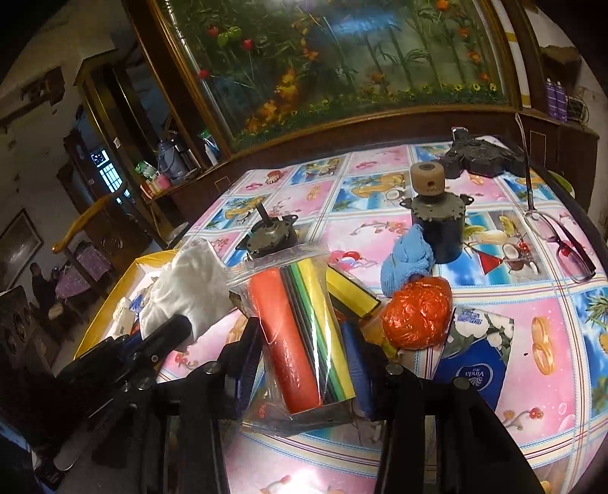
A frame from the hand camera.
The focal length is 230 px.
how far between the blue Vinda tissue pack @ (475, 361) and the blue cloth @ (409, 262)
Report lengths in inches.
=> roughly 3.9 in
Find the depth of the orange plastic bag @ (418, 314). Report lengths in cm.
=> Roughly 15.0 cm from the viewpoint.
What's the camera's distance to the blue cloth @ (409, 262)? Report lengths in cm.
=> Maybe 18.0 cm.
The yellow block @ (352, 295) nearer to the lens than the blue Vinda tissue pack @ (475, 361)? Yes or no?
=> no
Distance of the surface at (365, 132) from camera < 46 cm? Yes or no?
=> no
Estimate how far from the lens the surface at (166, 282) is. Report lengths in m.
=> 0.151 m.
